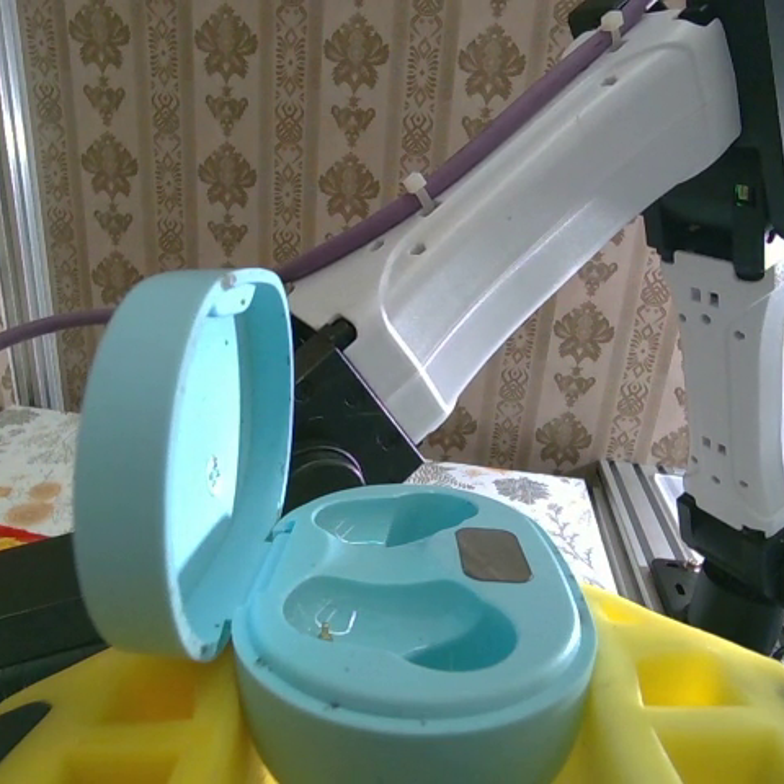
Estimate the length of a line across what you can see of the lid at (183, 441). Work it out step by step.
Actual size: about 4.0 cm
Endpoints: (157, 654), (205, 271)
Size in pixels = sqrt((205 - 157)^2 + (654 - 271)^2) = 386 px
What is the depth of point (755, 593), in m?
0.425
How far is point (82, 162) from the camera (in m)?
0.733
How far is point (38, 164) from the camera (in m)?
0.740
